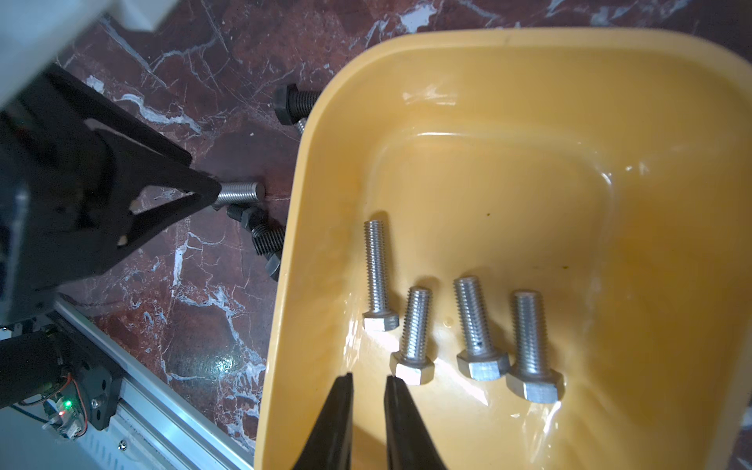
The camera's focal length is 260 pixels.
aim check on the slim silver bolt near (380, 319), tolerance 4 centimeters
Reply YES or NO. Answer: YES
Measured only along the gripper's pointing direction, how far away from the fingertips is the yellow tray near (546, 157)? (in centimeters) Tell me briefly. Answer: 8.4 centimeters from the fingertips.
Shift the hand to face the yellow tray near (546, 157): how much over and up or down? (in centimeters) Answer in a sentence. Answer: Shift it 9.6 centimeters right and 6.0 centimeters up.
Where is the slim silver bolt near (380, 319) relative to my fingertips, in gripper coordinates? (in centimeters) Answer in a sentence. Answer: The gripper should go 0.7 centimeters right, 2.4 centimeters down and 5.8 centimeters forward.
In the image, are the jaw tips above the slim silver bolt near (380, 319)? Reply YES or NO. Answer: NO.
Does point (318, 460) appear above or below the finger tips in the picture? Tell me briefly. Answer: In the picture, point (318, 460) is below the finger tips.
